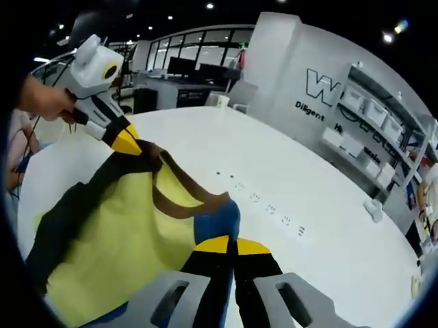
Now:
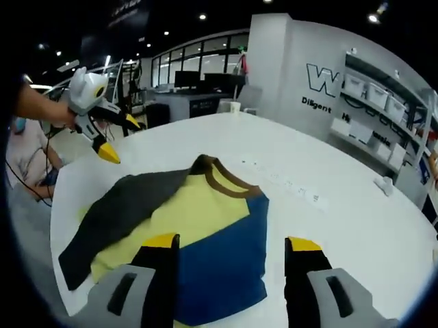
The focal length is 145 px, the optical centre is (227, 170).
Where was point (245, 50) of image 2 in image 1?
[246, 45]
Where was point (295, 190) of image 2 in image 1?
[278, 218]
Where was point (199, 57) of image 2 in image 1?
[198, 47]
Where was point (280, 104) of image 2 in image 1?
[273, 105]
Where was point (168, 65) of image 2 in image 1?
[165, 50]
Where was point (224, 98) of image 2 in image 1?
[215, 91]
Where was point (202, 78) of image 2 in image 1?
[196, 68]
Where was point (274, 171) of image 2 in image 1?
[254, 188]
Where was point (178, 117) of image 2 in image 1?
[165, 105]
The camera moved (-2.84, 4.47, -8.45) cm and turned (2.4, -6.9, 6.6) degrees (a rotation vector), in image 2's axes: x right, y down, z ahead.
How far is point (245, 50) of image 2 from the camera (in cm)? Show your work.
In image 1: (246, 45)
Lens distortion: too large to triangulate
Depth by eye: about 251.4 cm
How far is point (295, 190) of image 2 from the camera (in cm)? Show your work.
In image 1: (278, 218)
Lens distortion: too large to triangulate
Depth by eye: about 34.1 cm
